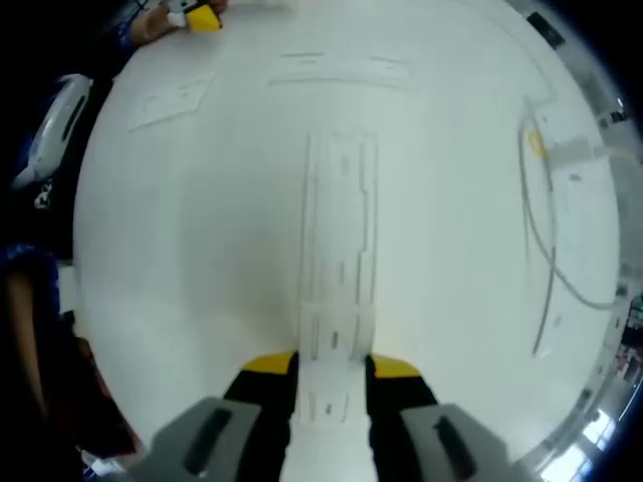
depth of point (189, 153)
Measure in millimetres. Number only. 112
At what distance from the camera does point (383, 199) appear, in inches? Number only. 4.6
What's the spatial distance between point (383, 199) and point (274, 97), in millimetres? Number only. 101
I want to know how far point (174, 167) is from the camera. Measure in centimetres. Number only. 11.2
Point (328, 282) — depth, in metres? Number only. 0.119
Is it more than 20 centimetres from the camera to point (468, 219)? no
